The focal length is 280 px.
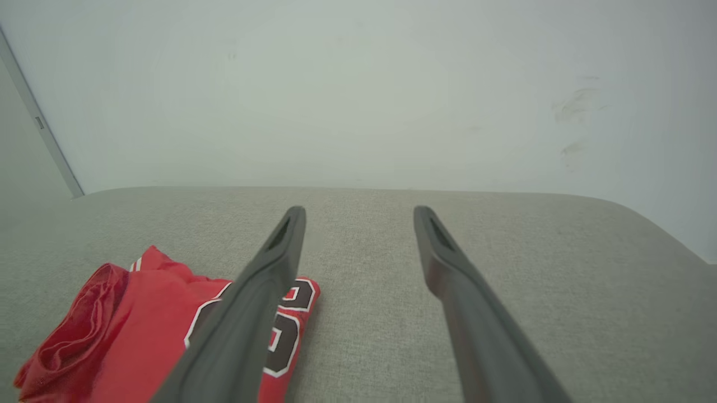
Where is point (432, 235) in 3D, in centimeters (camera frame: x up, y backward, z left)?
(-1.2, -9.0, -2.5)

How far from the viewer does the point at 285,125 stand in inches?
26.62

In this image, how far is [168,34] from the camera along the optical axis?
62.9cm

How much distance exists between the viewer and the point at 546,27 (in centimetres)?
49.8

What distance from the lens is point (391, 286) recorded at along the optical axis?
26.9 centimetres

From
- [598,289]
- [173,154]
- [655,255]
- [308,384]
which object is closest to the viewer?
[308,384]

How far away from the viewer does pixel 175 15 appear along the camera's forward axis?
1.998ft

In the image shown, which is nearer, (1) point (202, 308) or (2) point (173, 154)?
(1) point (202, 308)

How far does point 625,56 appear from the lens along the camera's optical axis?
490mm

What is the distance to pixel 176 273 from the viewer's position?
0.878 ft

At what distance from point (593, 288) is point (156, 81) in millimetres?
946

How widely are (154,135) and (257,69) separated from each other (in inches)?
15.28

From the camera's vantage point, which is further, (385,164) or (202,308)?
(385,164)

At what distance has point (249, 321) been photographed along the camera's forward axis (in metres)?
0.064

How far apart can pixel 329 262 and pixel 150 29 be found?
2.431ft

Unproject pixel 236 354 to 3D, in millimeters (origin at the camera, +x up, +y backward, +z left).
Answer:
(-33, -57, 25)

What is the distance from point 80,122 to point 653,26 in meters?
1.435

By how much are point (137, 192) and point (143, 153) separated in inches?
12.13

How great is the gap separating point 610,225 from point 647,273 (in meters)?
0.099

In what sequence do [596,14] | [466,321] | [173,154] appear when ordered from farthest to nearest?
[173,154] → [596,14] → [466,321]

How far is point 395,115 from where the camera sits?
619mm

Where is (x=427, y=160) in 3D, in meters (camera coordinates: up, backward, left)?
(0.089, -0.651, -0.170)

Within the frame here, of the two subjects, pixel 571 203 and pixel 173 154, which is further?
pixel 173 154
